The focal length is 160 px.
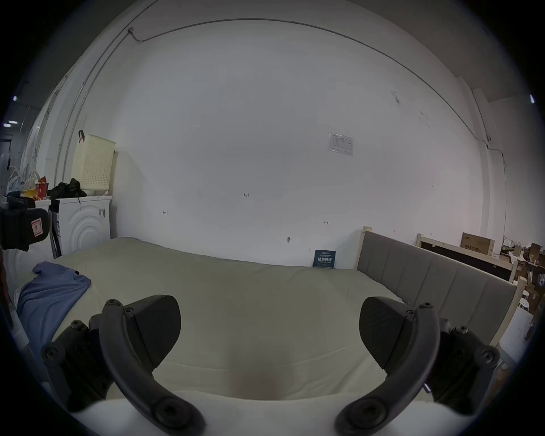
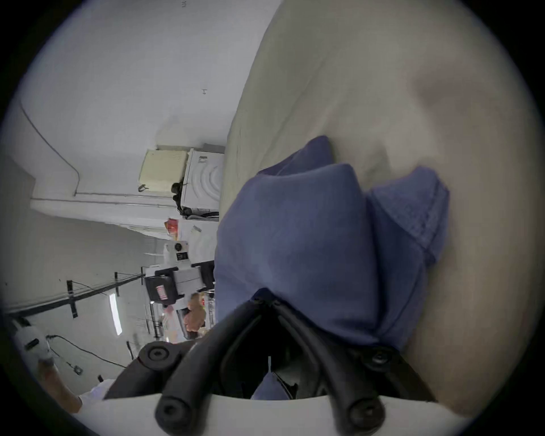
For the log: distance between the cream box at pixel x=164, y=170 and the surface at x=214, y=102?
0.784 m
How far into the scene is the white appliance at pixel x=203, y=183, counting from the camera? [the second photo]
1.267 m
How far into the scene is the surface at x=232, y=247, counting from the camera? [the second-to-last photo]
1.130 m
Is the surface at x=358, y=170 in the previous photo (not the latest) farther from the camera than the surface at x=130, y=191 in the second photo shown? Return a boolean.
false
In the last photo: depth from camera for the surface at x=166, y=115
0.935 m
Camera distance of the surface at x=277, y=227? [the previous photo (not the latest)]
1.141 m
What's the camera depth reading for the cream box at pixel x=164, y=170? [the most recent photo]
1.249 m
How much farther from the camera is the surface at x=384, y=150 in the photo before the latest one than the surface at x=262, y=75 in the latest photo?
0.854 m
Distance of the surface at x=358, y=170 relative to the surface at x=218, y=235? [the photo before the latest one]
1.181 m
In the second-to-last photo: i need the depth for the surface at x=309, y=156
1.101 m
